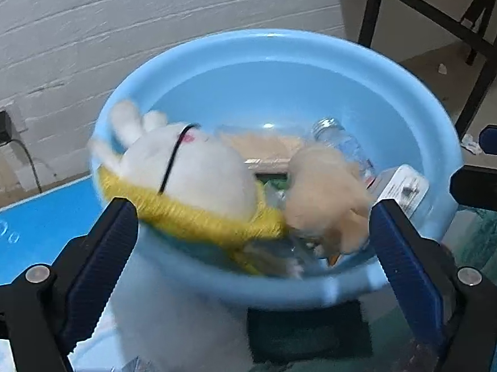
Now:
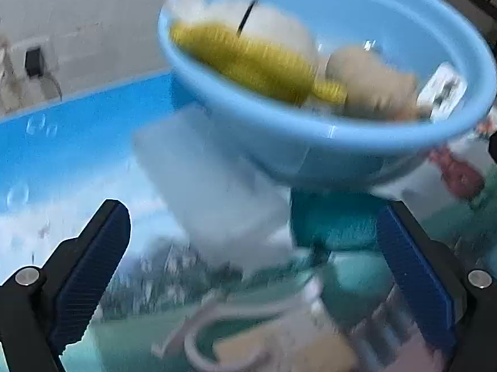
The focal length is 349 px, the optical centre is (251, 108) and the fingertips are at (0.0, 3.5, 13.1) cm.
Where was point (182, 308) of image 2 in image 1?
out of view
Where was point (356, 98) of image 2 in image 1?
[301, 226]
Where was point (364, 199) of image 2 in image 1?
[318, 311]
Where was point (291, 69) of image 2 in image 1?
[218, 233]
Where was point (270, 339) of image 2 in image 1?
out of view
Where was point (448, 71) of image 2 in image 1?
[407, 173]
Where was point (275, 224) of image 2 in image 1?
[230, 343]
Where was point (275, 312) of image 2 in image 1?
out of view
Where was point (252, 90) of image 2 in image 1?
[186, 243]
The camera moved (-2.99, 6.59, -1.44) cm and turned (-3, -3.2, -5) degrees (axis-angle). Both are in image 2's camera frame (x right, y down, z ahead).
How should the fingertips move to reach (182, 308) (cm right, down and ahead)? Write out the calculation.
Same point in image 1: out of view, so can't triangulate
Depth by eye: about 17.8 cm
Right of the camera: about -4.0 cm
Down from the camera: about 11.8 cm
From the fingertips = (right, down, depth) - fingertips = (-4.0, 11.8, 17.8) - (0.0, 3.5, 13.1) = (-4.0, 8.3, 4.7) cm
Would closing now pinch that exact spot? no
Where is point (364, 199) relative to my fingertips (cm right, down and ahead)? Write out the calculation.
Same point in image 1: (318, 311)
Lens distortion: too large to triangulate
Depth by eye: about 23.0 cm
Right of the camera: about 7.9 cm
Down from the camera: about 6.4 cm
From the fingertips = (right, down, depth) - fingertips = (7.9, 6.4, 23.0) - (0.0, 3.5, 13.1) = (7.9, 2.9, 9.9) cm
Would closing now pinch that exact spot? no
